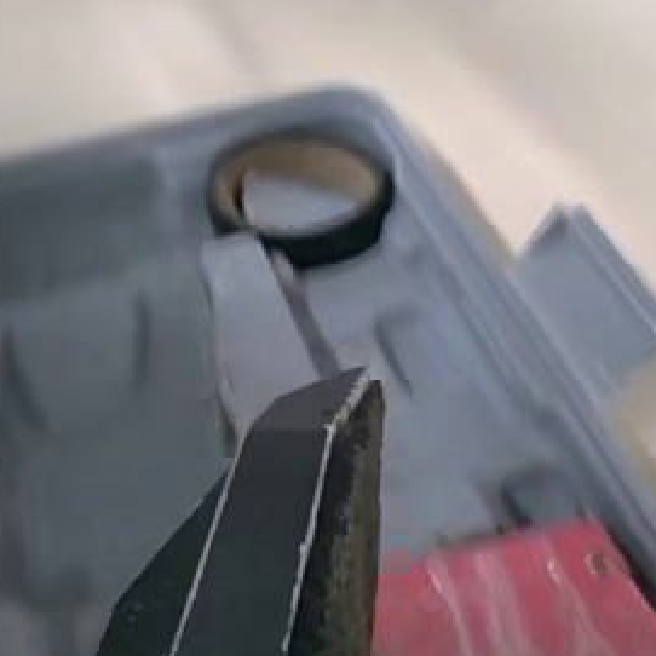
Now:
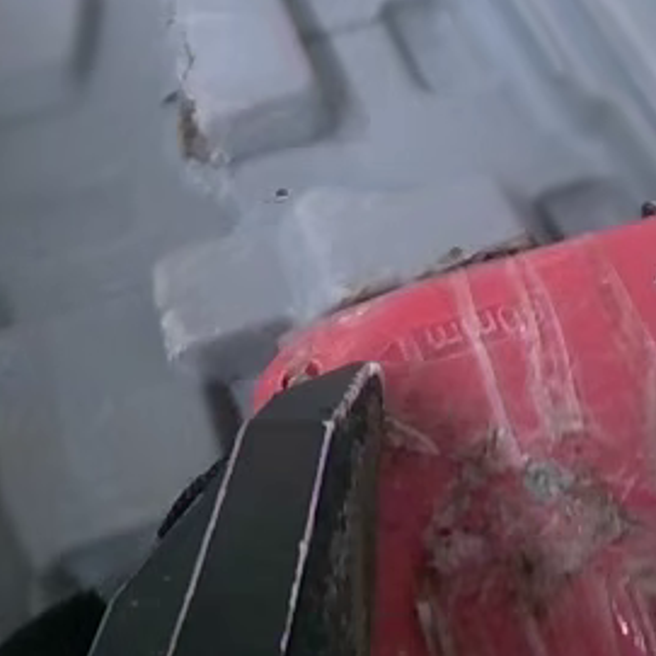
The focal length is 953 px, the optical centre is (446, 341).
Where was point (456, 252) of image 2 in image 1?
[438, 532]
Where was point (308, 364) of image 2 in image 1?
hidden
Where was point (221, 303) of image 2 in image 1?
hidden
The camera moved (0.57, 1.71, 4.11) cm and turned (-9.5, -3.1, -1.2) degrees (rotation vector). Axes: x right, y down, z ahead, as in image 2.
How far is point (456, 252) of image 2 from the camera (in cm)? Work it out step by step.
Match in image 1: (438, 532)
Lens distortion: small
Without the rotation = (438, 532) rotated by (9.5, 3.1, 1.2) degrees = (487, 372)
Shift in y = 372 - 252 = 120 px
Pixels from centre = 372 - 341 = 31 px
Depth = (focal length · move down - pixels from centre · move ahead) / shift = (953 · 1.71 - 31 · 4.11) / 120 = (1629.63 - 127.41) / 120 = 1502.22 / 120 = 12.5 cm
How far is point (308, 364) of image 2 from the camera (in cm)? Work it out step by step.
Match in image 1: hidden, so can't triangulate
Estimated depth ≈ 10.7 cm
